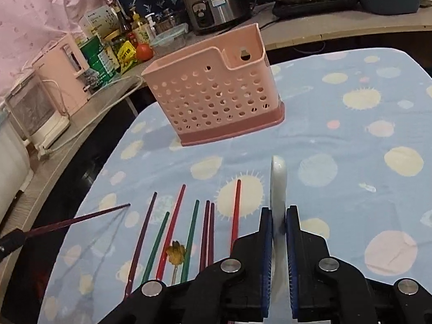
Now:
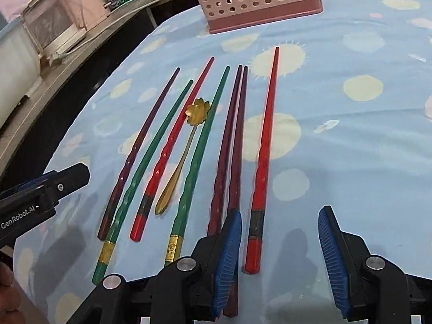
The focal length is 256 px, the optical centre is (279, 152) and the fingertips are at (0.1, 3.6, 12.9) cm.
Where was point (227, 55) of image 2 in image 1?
[196, 183]
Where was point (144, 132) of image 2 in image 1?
[135, 263]
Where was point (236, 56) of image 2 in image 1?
[204, 186]
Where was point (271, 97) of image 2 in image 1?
[234, 244]
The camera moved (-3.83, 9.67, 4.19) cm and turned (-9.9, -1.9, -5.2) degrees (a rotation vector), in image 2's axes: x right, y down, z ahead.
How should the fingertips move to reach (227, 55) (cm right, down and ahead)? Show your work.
Match in image 1: (196, 183)
Lens distortion: too large to triangulate
Depth ≈ 30.3 cm
Right of the camera ≈ -6.7 cm
Down from the camera ≈ -12.4 cm
Offset = (right, down, depth) - fingertips = (-6.7, -12.4, 30.3) - (0.1, 3.6, 12.9) = (-6.8, -16.0, 17.4) cm
Between the fingers? no
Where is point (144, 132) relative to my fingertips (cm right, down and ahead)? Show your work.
Match in image 1: (135, 263)
Lens distortion: too large to triangulate
Depth ≈ 24.5 cm
Right of the camera ≈ -14.4 cm
Down from the camera ≈ -2.2 cm
Offset = (right, down, depth) - fingertips = (-14.4, -2.2, 24.5) - (0.1, 3.6, 12.9) = (-14.5, -5.8, 11.6) cm
Between the fingers? no
